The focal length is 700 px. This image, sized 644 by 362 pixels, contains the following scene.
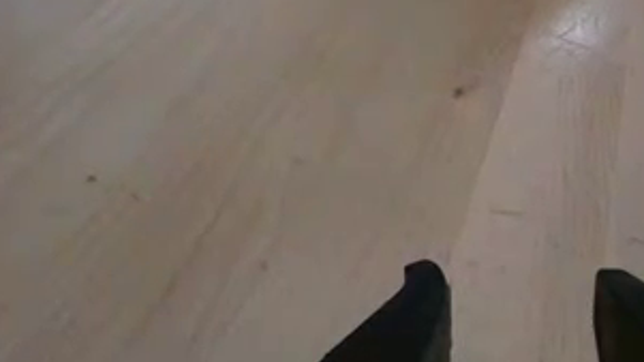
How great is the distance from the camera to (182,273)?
0.571ft

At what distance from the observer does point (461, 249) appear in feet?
0.63

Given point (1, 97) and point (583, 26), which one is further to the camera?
point (583, 26)

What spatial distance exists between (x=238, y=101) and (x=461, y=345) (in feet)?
0.32

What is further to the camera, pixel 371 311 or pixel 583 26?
pixel 583 26

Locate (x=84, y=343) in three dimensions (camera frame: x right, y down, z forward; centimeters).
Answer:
(-4.9, 3.5, 15.9)

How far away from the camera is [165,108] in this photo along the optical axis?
0.21 meters

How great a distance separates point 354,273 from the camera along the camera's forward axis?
0.18 meters

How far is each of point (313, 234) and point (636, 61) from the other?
0.17 metres

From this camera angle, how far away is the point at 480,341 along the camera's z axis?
17.2 cm

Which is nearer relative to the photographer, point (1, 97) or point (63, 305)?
point (63, 305)

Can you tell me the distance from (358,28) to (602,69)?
99 mm

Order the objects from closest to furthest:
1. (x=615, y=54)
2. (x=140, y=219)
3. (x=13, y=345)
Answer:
1. (x=13, y=345)
2. (x=140, y=219)
3. (x=615, y=54)

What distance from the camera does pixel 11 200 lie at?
0.594ft

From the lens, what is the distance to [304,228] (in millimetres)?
188

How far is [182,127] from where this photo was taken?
0.674ft

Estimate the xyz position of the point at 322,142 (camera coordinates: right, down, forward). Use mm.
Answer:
(1, -11, 210)

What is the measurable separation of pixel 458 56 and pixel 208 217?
11.5 centimetres

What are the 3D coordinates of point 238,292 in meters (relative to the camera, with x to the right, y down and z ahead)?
(-0.019, 0.027, 0.173)

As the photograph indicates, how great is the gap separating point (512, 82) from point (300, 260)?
113 millimetres

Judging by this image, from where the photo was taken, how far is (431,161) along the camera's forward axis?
0.694 ft

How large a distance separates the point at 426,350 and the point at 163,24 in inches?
7.14

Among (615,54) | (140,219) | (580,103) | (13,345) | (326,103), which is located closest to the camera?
(13,345)
